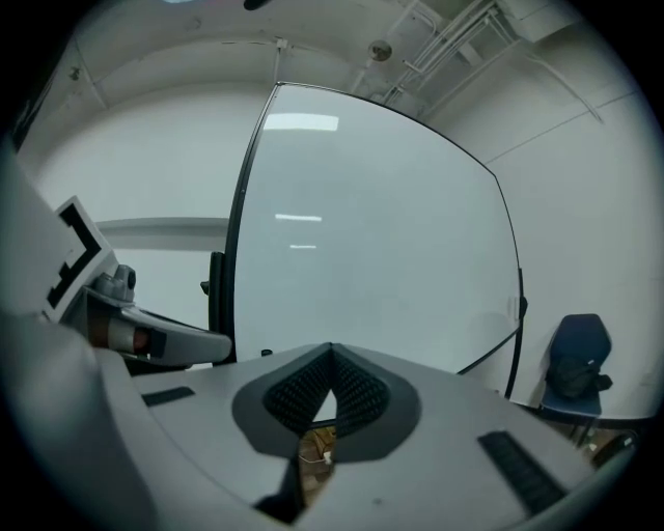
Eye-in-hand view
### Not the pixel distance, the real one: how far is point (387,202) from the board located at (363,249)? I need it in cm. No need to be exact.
13 cm

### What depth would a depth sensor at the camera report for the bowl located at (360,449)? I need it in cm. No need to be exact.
bowl not visible

